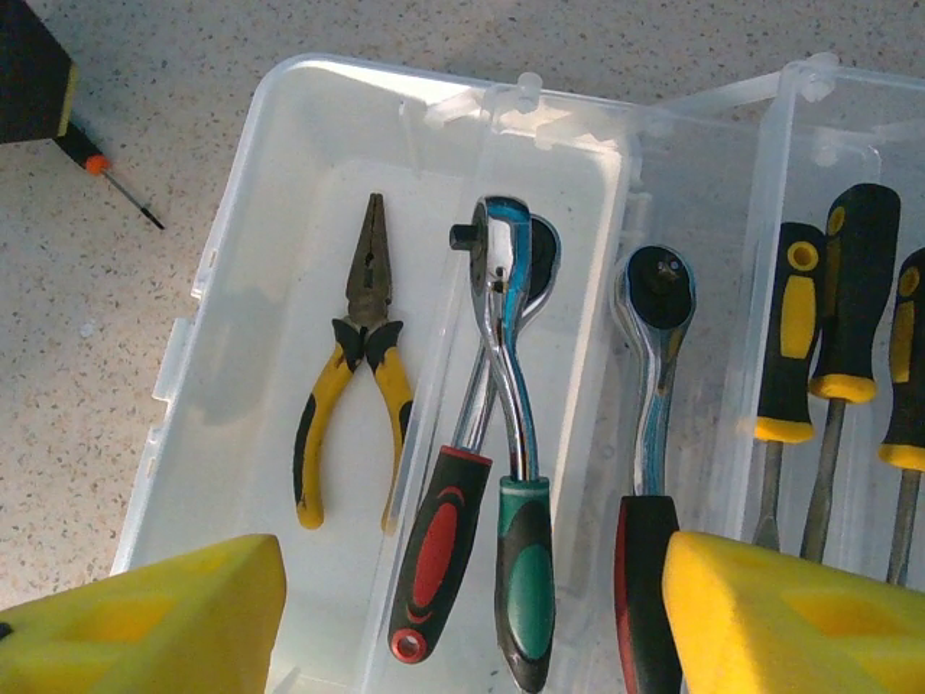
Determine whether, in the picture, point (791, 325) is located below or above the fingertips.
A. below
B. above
B
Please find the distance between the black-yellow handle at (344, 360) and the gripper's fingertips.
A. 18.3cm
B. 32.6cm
A
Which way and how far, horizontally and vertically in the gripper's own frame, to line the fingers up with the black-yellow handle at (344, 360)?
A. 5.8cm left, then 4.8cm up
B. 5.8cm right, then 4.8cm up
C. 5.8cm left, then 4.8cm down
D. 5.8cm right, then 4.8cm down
C
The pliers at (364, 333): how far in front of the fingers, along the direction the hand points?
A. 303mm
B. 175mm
B
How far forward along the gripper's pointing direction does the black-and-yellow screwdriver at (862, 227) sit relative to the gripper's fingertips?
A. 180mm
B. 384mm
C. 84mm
C
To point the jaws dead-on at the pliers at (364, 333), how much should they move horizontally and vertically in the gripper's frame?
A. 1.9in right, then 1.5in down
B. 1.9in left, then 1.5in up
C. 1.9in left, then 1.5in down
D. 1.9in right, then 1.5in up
C
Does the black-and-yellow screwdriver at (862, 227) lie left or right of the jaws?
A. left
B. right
B
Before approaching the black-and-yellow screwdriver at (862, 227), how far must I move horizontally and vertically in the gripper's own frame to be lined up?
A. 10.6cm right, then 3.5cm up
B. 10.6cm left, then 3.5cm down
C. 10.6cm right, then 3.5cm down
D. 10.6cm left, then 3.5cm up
A
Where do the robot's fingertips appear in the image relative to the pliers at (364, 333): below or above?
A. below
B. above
A
